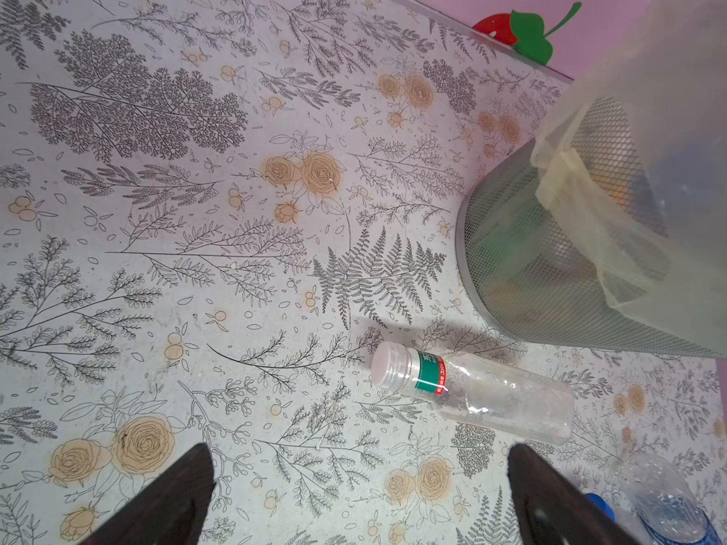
How far off are the gripper fingertips from the white-capped bottle seen at (483,392)? A rough figure will do. Answer in a sentence.

The gap between the jaw tips and the white-capped bottle seen at (483,392) is about 20 cm.

